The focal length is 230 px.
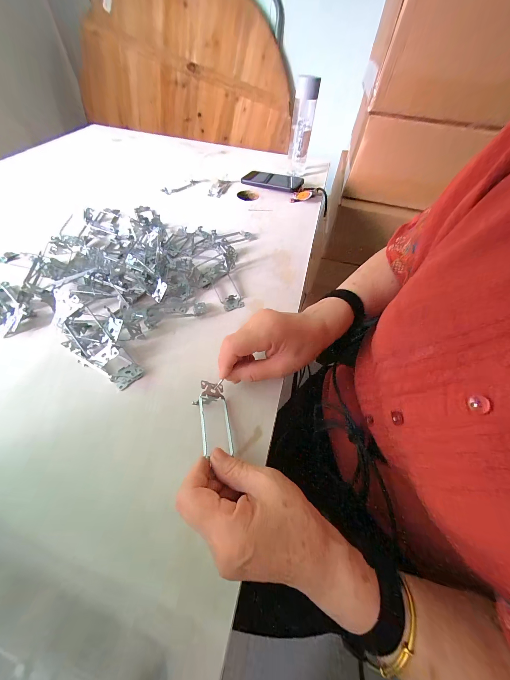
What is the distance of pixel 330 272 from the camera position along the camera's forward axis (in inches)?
38.87

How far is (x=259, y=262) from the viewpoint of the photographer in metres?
0.464

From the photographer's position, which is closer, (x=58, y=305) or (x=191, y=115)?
(x=58, y=305)

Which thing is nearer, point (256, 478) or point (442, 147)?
point (256, 478)

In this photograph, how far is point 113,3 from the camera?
3.288ft

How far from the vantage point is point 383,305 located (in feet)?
1.028

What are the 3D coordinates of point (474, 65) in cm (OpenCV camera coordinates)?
(58.5, -73.0, 61.7)

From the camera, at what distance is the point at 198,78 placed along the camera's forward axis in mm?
1126

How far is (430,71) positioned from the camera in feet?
1.903

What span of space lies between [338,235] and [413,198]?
13.35 inches

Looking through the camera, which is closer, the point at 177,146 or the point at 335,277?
the point at 177,146

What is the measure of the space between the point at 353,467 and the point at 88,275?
45.1 cm

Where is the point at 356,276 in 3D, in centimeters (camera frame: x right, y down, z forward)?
(14.2, -8.9, 32.5)

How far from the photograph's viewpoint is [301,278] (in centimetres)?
45.2

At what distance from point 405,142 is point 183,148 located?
731mm

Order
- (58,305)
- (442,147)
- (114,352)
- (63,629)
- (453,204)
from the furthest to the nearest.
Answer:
(442,147) > (58,305) > (114,352) > (453,204) > (63,629)

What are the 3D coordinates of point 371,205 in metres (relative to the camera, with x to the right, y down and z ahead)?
(0.395, -0.454, 0.785)

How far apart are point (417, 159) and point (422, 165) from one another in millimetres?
33

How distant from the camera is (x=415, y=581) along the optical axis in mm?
203

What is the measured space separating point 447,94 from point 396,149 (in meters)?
0.152

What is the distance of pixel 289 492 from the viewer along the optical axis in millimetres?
198

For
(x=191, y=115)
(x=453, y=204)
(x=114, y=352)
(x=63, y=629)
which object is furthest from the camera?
(x=191, y=115)

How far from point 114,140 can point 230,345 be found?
0.934 m
